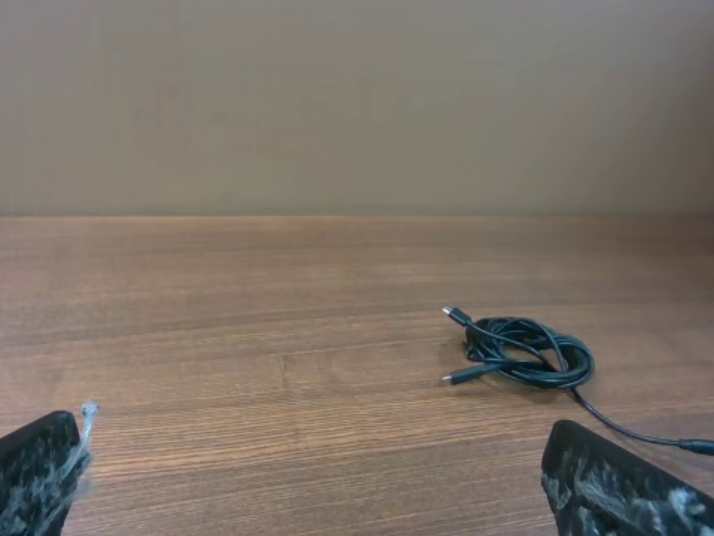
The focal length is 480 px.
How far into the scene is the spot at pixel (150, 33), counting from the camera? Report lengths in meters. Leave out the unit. 0.50
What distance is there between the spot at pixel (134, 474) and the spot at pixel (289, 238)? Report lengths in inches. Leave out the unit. 13
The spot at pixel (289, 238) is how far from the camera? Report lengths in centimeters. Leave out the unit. 57
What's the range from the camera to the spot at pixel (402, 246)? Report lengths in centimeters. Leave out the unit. 59
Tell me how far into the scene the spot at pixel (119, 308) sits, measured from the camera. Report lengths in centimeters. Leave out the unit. 41
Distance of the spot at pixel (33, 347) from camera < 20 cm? No.
